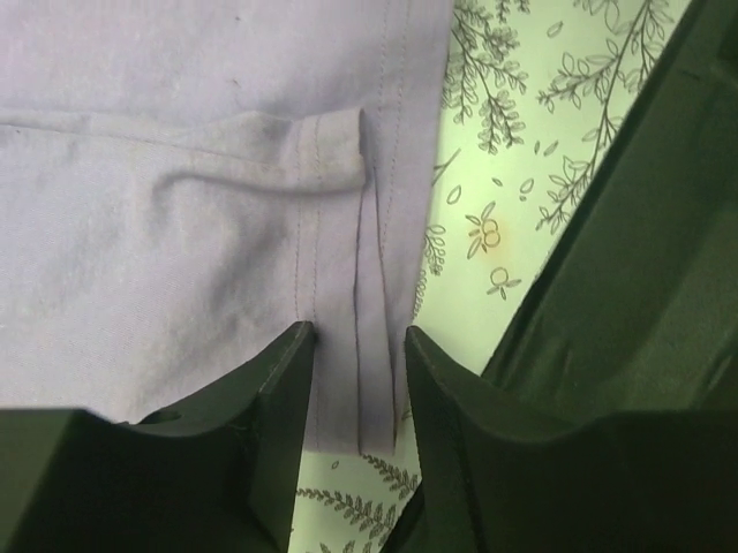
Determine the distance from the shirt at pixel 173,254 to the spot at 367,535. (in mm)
The vector from the shirt at pixel 173,254 to the spot at 367,535 has a length of 120 millimeters.
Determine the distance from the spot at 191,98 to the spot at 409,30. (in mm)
The vector from the spot at 191,98 to the spot at 409,30 has a length of 76 millimeters.
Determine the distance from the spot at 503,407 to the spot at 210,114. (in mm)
The vector from the spot at 503,407 to the spot at 210,114 has a length of 132 millimeters.
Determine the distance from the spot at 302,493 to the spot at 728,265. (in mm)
The vector from the spot at 302,493 to the spot at 728,265 has a length of 161 millimeters.
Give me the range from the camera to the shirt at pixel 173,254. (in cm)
The z-distance from the camera to the shirt at pixel 173,254 is 15.5 centimeters.
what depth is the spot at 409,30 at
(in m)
From the lens, the spot at 409,30 is about 0.146 meters away.
